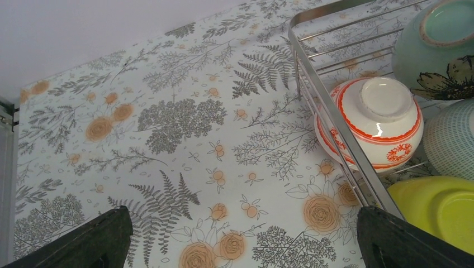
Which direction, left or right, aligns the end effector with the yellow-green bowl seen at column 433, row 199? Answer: right
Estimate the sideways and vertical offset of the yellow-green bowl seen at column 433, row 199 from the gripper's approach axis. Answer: 15.6 cm to the right, 6.0 cm down
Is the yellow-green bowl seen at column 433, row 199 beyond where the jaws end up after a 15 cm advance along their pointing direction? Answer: no
